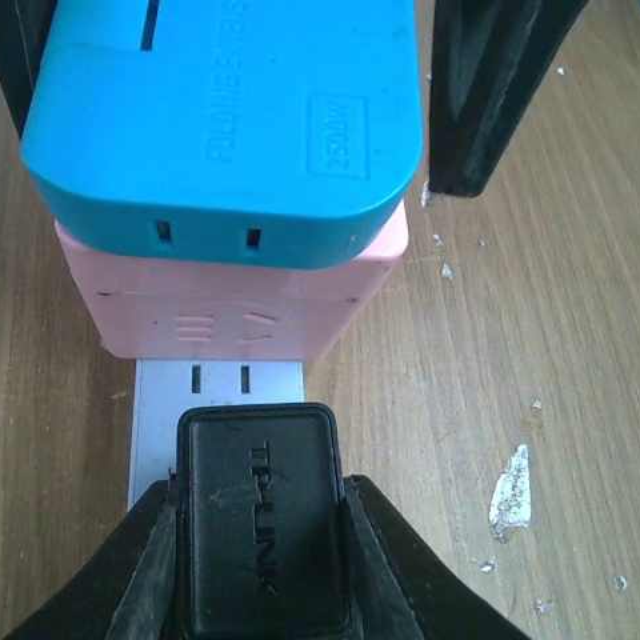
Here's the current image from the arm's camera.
> Is the pink block seen at 155,307 within 2.7 centimeters of the gripper's line of approach? Yes or no?
no
> Measure how far the white power strip seen at 174,387 is from the gripper's fingertips. Report lengths in centimeters.
approximately 4.7 centimeters
